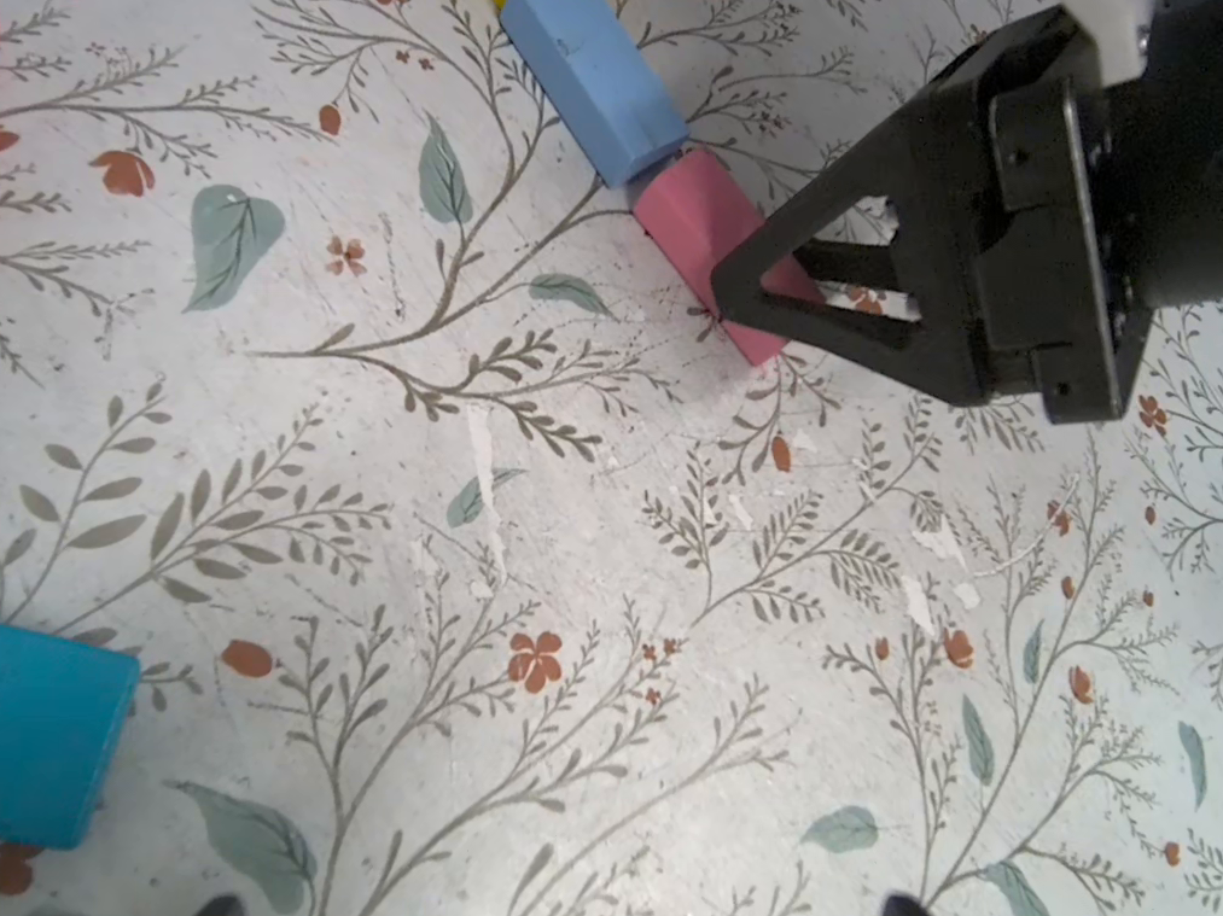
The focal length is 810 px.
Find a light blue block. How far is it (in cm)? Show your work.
Position in the image: (574, 40)
Edge pixels: (548, 98), (633, 42)
Span in pixels = sqrt((633 - 548)**2 + (98 - 42)**2) = 102 px
Physical span ~ 3.2 cm
Distance = focal length * physical span / span in pixels = 810 * 3.2 / 102 = 25.4 cm
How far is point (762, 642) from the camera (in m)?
0.22
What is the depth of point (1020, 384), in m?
0.19
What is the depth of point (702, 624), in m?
0.21
